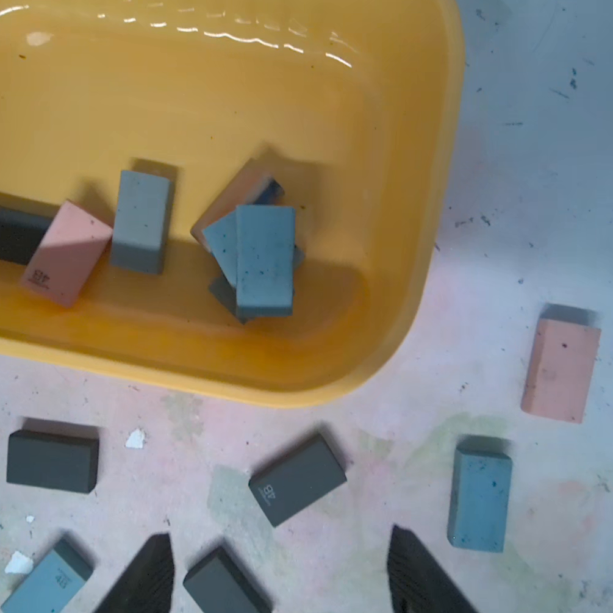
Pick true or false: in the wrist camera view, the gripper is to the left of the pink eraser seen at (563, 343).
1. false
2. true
2
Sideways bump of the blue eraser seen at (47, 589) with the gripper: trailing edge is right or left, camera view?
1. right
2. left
1
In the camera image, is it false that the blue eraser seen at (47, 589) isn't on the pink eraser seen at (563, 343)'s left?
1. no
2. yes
2
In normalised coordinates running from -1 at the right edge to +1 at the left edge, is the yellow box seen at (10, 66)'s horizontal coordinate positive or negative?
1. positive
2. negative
1
